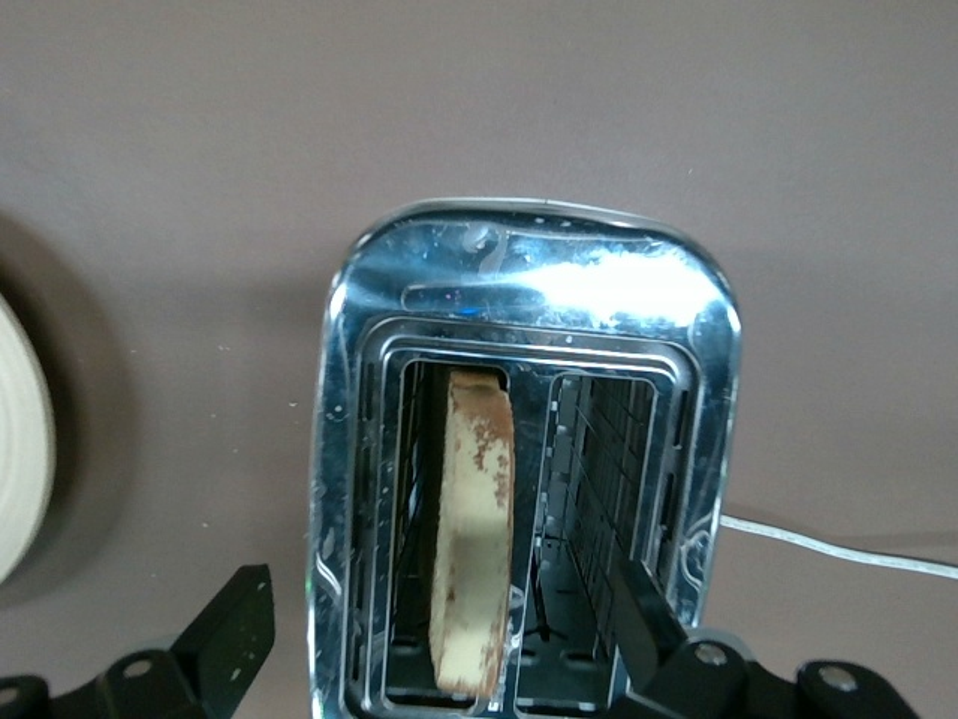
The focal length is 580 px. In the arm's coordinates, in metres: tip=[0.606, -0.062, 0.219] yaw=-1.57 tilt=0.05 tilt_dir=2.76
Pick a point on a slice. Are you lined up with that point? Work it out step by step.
Slice: at (473, 538)
Where the gripper would land: (445, 561)
Gap right in the picture ~ 0.008 m
Gap up in the picture ~ 0.007 m
Picture right, in the arm's axes = (cos(yaw), sin(yaw)) = (cos(-1.57), sin(-1.57)) = (0.001, -1.000)
Picture up, in the arm's axes = (-sin(yaw), cos(yaw)) = (1.000, 0.001)
Move = gap right * picture right + gap up * picture up = 0.008 * (0.001, -1.000) + 0.007 * (1.000, 0.001) = (0.007, -0.008) m
Goal = tip + move = (0.606, -0.062) + (0.007, -0.008) = (0.613, -0.070) m
Length of the move = sqrt(0.007**2 + (-0.008)**2) = 0.011 m
Lined up (within 0.02 m)? 0.011 < 0.02, so yes
